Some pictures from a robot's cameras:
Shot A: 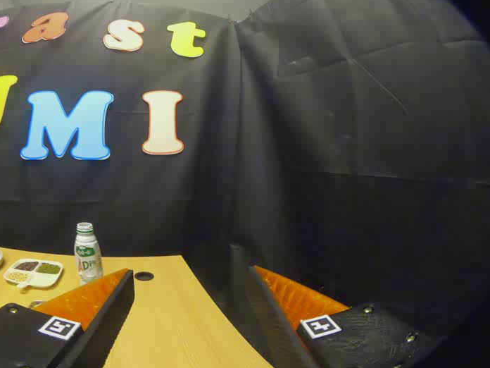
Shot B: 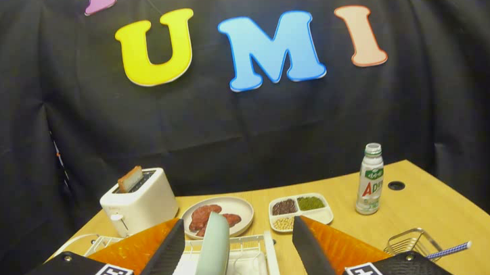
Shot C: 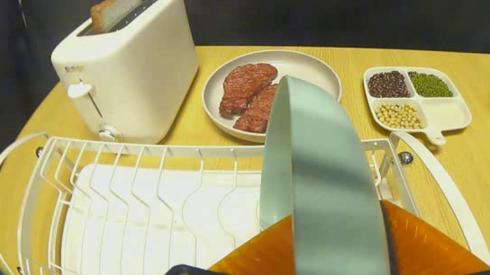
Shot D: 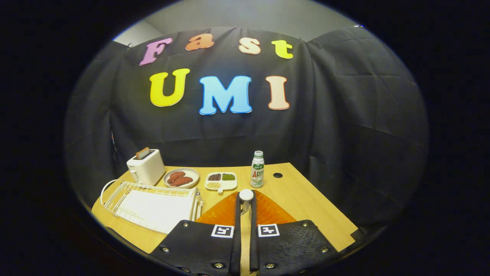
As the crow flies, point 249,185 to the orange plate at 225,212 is 51 centimeters.
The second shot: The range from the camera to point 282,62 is 75 centimeters.
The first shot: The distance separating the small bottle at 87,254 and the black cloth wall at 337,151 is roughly 71 centimeters.
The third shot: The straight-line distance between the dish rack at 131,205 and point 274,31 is 52 centimeters.
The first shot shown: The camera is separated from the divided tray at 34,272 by 35 centimeters.
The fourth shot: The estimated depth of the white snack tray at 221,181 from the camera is 57 centimeters.
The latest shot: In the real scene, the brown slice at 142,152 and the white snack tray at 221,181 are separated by 46 centimeters, point to point.
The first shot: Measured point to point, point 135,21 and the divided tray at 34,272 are 126 centimeters apart.
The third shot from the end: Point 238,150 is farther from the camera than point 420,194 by 36 centimeters.
